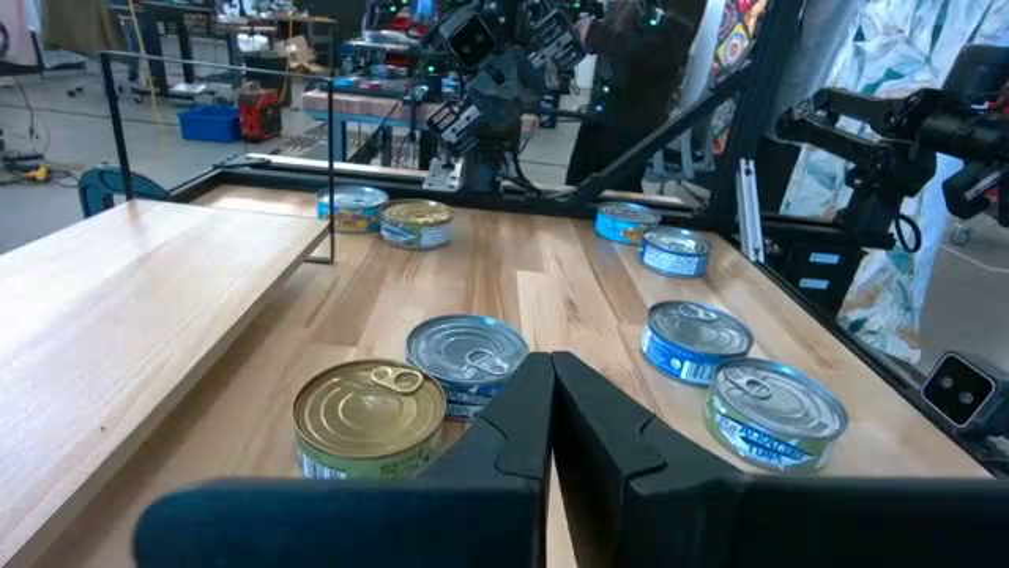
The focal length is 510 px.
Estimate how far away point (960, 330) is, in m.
2.389
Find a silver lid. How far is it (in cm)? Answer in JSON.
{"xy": [782, 401], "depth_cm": 34.2}
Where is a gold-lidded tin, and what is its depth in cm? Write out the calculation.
Pixel: (369, 404)
Opposite edges: (294, 419), (442, 419)
Apparent size = 442 - 294 = 148 px
Actual size: about 8.0 cm
Distance from the camera = focal length * actual size / apparent size = 510 * 8.0 / 148 = 27.6 cm
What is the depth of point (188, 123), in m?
4.066
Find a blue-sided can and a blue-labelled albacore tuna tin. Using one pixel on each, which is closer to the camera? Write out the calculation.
Blue-sided can: pixel (625, 220), depth: about 67.2 cm
Blue-labelled albacore tuna tin: pixel (696, 336), depth: about 41.0 cm
Comparison: 41.0 < 67.2
Closer to the camera: blue-labelled albacore tuna tin
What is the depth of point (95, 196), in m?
0.568
